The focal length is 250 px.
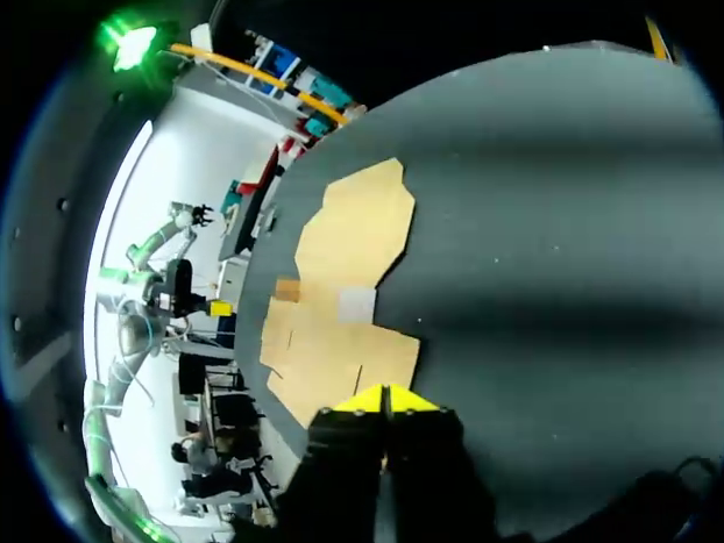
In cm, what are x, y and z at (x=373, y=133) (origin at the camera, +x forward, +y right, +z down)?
(39.9, 1.5, -25.7)

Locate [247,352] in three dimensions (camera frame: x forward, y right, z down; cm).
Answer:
(59.8, -32.3, 21.8)

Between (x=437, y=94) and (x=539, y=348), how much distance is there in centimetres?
37.2

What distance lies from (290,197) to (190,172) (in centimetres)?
297.9

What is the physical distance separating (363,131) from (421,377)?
0.446m

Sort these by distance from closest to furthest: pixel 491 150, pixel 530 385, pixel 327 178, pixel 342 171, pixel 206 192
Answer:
pixel 530 385
pixel 491 150
pixel 342 171
pixel 327 178
pixel 206 192

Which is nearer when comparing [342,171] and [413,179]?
[413,179]

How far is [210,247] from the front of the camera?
8.951 feet

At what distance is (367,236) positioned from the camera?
0.305 metres

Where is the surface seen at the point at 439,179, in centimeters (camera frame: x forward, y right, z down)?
(24.4, 8.2, -10.2)

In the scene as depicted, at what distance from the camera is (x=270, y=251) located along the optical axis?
2.062 feet

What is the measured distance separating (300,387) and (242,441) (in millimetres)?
2834

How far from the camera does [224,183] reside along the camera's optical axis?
2.766m

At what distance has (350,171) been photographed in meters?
0.408

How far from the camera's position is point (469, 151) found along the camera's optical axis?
222mm

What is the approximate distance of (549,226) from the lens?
14.3cm

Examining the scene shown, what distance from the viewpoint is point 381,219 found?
29.4cm

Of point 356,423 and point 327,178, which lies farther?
point 327,178

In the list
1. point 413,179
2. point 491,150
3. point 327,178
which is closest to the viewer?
point 491,150

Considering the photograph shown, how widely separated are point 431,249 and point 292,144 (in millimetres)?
3754

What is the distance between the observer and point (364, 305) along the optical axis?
272 mm

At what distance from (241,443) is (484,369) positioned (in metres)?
3.090
